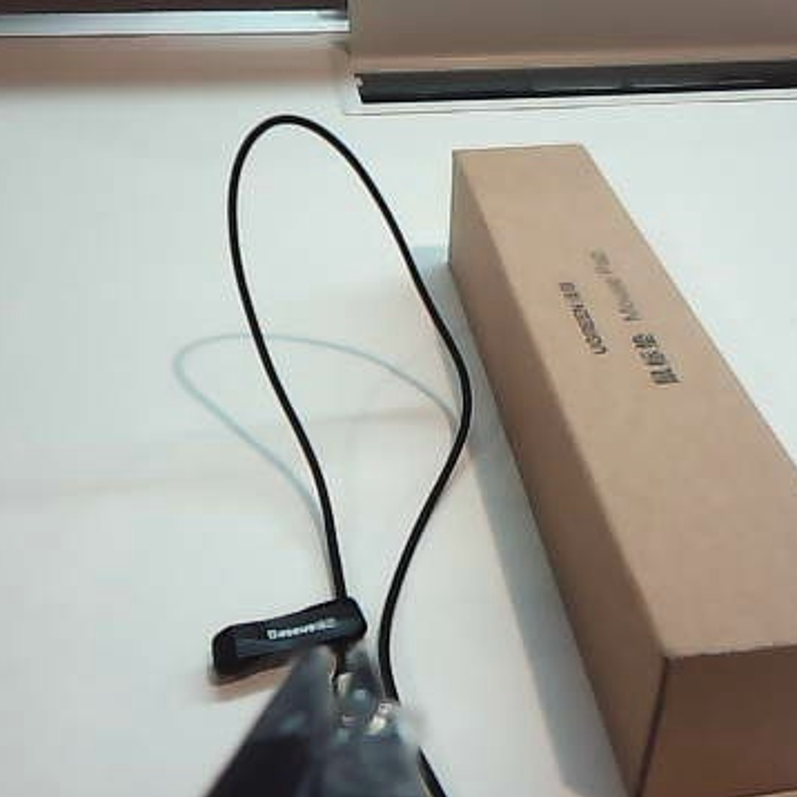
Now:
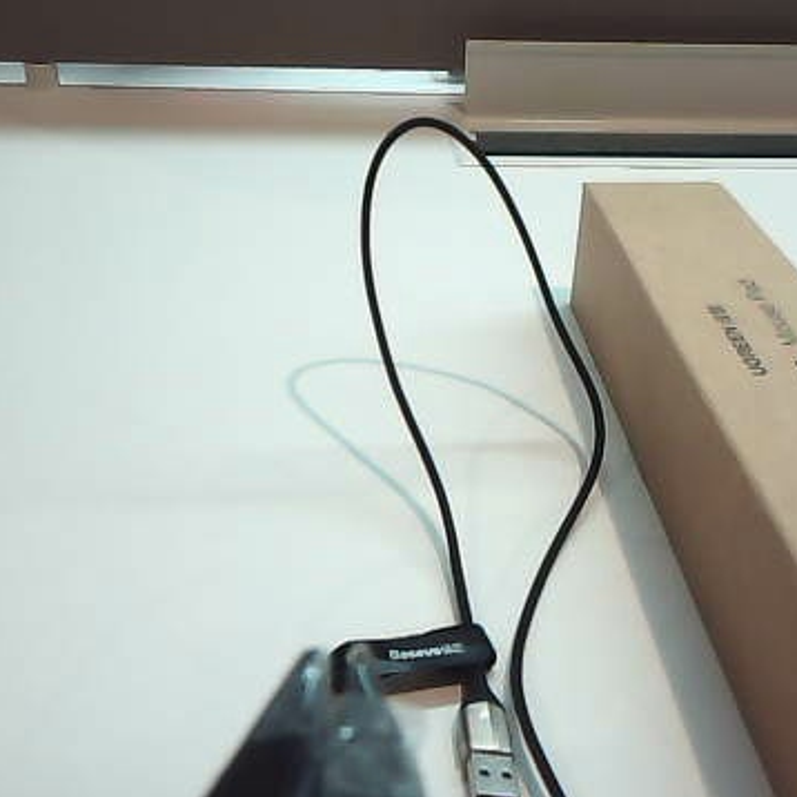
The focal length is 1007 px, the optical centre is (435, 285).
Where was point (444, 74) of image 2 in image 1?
[329, 12]
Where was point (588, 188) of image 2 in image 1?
[457, 155]
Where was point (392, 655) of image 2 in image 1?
[271, 635]
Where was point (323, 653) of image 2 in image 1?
[209, 635]
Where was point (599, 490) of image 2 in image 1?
[467, 455]
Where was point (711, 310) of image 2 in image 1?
[562, 287]
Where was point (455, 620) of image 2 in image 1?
[330, 594]
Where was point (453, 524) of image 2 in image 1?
[328, 500]
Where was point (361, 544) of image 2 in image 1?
[245, 525]
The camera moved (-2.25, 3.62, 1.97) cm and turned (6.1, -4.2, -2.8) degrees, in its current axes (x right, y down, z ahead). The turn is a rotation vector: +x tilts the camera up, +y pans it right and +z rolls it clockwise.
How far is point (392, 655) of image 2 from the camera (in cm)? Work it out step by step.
In image 1: (271, 635)
Lens distortion: small
Without the rotation = (271, 635) rotated by (-6.1, 4.2, 2.8) degrees = (320, 749)
Parallax in y = 749 - 655 = 94 px
Pixels from centre = 749 - 285 = 464 px
Depth = (focal length × move down - pixels from centre × move ahead) / parallax = (1007 × 3.62 - 464 × 1.97) / 94 = (3645.34 - 914.08) / 94 = 2731.26 / 94 = 29.1 cm
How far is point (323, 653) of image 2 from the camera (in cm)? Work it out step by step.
In image 1: (209, 635)
Lens distortion: small
Without the rotation = (209, 635) rotated by (-6.1, 4.2, 2.8) degrees = (258, 744)
Parallax in y = 744 - 653 = 91 px
Pixels from centre = 744 - 285 = 459 px
Depth = (focal length × move down - pixels from centre × move ahead) / parallax = (1007 × 3.62 - 459 × 1.97) / 91 = (3645.34 - 904.23) / 91 = 2741.11 / 91 = 30.1 cm
